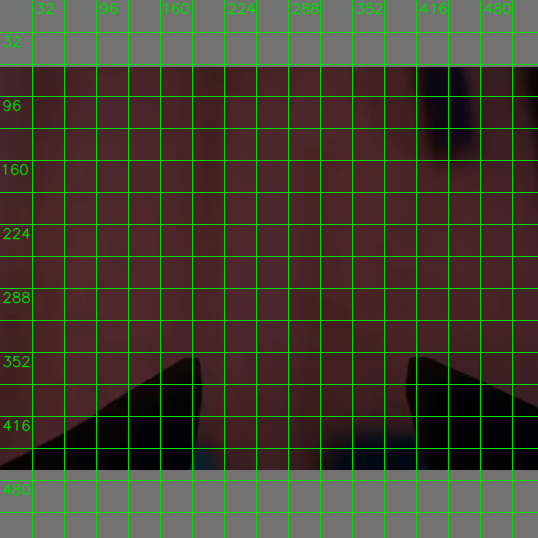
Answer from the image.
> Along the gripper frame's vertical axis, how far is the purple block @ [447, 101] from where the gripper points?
Offset is 7.8 cm up.
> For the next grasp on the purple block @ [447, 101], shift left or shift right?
My answer: right.
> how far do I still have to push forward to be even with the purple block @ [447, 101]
That'd be 19.4 cm.
